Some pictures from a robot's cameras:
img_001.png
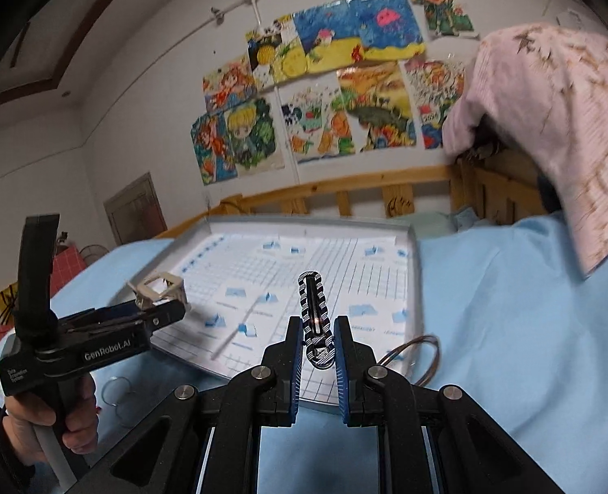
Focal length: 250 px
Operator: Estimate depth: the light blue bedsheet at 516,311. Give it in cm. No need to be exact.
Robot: 14 cm
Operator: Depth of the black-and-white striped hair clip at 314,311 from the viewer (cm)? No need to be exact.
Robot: 13 cm
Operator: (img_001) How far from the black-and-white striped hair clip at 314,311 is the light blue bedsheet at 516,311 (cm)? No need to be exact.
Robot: 17 cm
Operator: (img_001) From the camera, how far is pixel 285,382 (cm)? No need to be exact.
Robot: 7 cm
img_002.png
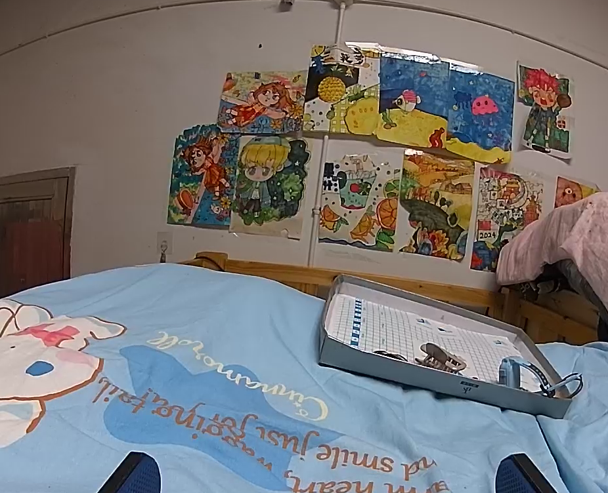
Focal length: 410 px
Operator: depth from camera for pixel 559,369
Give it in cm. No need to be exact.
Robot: 54 cm
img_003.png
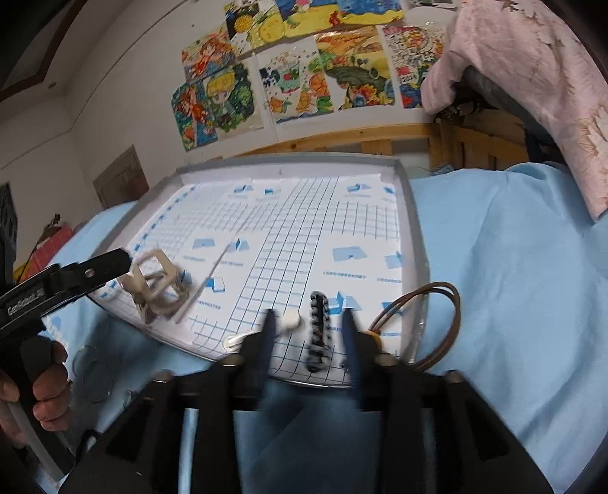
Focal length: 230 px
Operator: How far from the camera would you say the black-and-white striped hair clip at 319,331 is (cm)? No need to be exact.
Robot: 13 cm
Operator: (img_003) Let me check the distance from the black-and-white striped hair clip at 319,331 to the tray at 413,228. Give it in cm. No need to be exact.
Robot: 10 cm
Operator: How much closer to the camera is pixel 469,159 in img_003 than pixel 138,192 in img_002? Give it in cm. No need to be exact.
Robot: 89 cm
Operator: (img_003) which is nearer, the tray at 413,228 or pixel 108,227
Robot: the tray at 413,228
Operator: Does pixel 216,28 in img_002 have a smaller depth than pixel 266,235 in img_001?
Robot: no
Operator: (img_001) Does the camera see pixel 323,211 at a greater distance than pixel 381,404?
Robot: yes
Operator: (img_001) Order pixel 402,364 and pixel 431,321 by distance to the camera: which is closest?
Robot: pixel 402,364
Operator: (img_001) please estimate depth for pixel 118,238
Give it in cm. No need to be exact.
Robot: 187 cm
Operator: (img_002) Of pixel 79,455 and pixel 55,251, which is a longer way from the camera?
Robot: pixel 55,251
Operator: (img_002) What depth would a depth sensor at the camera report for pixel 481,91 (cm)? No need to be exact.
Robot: 132 cm
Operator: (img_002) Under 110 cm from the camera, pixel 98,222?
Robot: no
